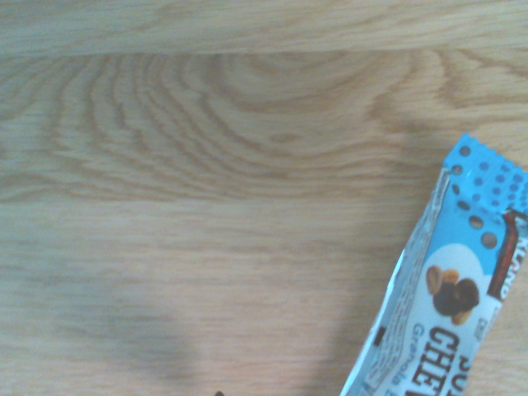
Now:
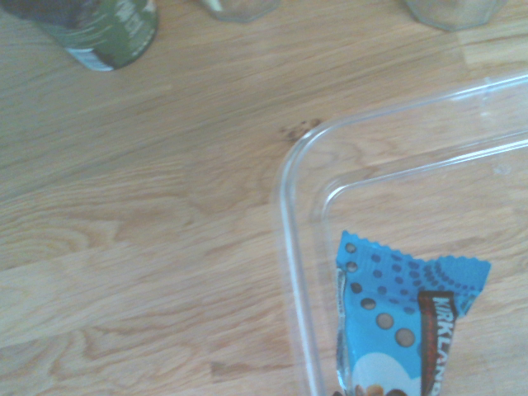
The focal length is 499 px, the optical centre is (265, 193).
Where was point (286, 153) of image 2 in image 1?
out of view
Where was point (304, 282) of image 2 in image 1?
out of view
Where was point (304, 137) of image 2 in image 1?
out of view
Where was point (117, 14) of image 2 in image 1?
out of view
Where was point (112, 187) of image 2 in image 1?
out of view
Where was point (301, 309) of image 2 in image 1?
out of view
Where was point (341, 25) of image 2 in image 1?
out of view
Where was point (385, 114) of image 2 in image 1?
out of view
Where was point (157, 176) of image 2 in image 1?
out of view
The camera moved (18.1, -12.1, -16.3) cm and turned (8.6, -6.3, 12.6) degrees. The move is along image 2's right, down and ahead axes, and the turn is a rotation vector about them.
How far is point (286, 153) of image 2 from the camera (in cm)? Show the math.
In image 1: out of view, so can't triangulate
Depth ≈ 33.8 cm
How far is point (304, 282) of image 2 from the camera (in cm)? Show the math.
In image 1: out of view, so can't triangulate
Depth ≈ 31.8 cm
